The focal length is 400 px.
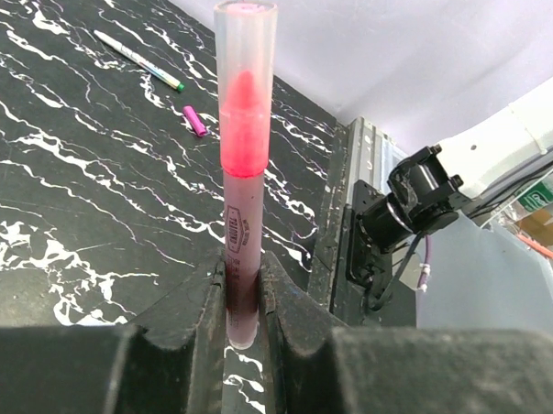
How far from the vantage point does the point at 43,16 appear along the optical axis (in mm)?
455

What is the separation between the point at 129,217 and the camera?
368 millimetres

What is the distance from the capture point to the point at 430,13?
2.085ft

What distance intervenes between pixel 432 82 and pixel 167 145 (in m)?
0.49

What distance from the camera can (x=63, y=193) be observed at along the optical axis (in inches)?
13.50

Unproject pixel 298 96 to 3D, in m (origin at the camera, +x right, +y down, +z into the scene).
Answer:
(0.037, -0.193, 0.697)

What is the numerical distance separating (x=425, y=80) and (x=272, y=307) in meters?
0.71

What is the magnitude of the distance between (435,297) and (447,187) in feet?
0.65

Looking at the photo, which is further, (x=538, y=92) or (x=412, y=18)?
(x=412, y=18)

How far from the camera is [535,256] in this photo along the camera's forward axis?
888 millimetres

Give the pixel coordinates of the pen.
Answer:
(243, 168)

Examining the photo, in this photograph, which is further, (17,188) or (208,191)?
(208,191)

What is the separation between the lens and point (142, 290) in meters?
0.34

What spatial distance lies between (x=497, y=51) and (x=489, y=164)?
1.066 feet

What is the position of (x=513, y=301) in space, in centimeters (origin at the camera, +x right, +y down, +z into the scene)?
(40.8, 16.4, 70.9)

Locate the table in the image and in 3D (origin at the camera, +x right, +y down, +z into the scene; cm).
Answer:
(5, 168), at (-23.4, -3.4, 32.5)

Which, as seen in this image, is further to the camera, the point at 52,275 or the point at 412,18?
the point at 412,18

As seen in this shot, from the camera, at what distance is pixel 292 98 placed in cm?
68.3

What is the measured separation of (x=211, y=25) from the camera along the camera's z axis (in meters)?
0.67
